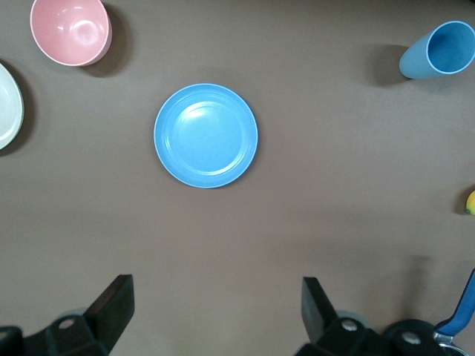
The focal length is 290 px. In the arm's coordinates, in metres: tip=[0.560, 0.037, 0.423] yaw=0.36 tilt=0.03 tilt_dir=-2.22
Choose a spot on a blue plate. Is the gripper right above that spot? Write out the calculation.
Blue plate: at (205, 134)
Where the gripper would land: (236, 181)
Offset right in the picture ~ -0.059 m
Offset up in the picture ~ 0.095 m
Picture right, in the arm's axes = (cos(yaw), sin(yaw)) = (cos(0.36), sin(0.36)) = (0.936, 0.352)
Picture up, in the arm's axes = (-sin(yaw), cos(yaw)) = (-0.352, 0.936)
Move = offset right * picture right + offset up * picture up = -0.059 * (0.936, 0.352) + 0.095 * (-0.352, 0.936) = (-0.089, 0.068) m
Target = tip + move = (0.560, 0.037) + (-0.089, 0.068) = (0.471, 0.105) m
Distance to move = sqrt((-0.089)**2 + 0.068**2) = 0.112 m
Lined up (within 0.02 m)? 0.112 >= 0.02, so no
